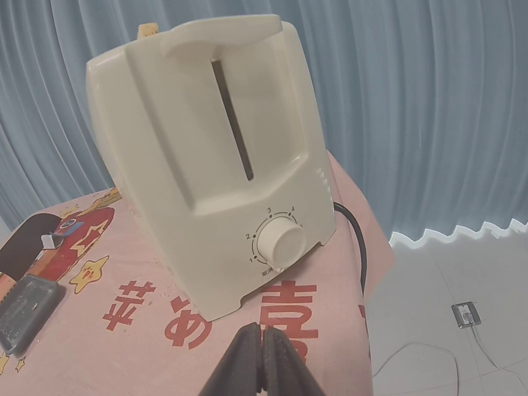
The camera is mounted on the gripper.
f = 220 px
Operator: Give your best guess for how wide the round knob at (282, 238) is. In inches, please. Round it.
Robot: approximately 1 in
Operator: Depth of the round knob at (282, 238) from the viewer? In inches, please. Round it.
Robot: approximately 5 in
